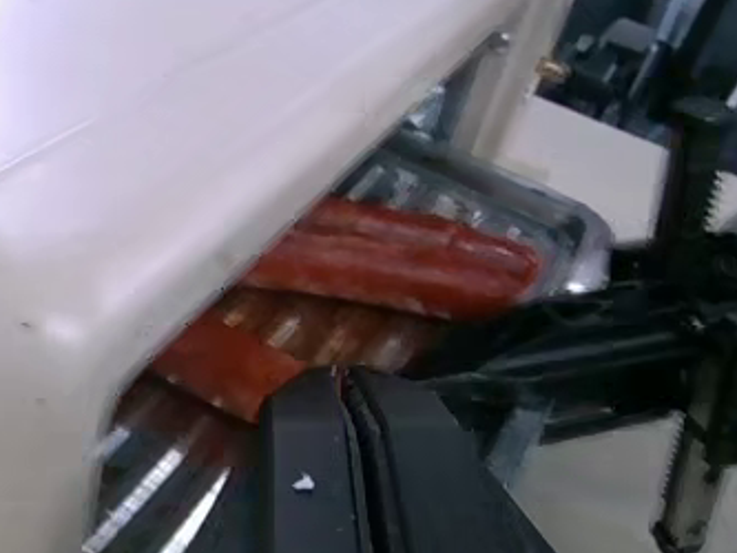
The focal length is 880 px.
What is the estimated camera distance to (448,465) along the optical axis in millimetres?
75

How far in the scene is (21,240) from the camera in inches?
3.02

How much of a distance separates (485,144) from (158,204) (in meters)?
0.232

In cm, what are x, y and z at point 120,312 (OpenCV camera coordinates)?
(-2.2, 0.3, 7.6)

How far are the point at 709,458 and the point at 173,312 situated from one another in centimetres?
16.1

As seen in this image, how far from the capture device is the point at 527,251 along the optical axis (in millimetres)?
239

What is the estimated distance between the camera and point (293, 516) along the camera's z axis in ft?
0.221

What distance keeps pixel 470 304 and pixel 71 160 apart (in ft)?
0.481

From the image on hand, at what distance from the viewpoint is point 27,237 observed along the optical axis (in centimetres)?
7.7

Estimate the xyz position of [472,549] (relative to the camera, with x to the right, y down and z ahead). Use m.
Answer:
(0.008, 0.021, 0.066)

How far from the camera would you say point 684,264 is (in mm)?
223

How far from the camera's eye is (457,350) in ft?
0.687

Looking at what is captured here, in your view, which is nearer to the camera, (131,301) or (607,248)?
(131,301)

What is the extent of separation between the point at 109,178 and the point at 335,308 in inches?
5.22

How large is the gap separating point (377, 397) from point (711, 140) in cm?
15.1

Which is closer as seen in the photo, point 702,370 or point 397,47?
point 397,47

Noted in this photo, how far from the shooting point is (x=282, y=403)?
0.087 m

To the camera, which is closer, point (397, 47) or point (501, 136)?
point (397, 47)

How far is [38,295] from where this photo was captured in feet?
0.240

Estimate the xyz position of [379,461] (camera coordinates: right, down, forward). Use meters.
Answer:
(0.001, 0.016, 0.074)

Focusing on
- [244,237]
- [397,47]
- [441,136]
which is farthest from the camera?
[441,136]

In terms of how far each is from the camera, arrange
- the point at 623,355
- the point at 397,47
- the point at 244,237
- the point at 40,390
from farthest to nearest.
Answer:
the point at 623,355
the point at 397,47
the point at 244,237
the point at 40,390

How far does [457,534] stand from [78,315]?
0.119 ft
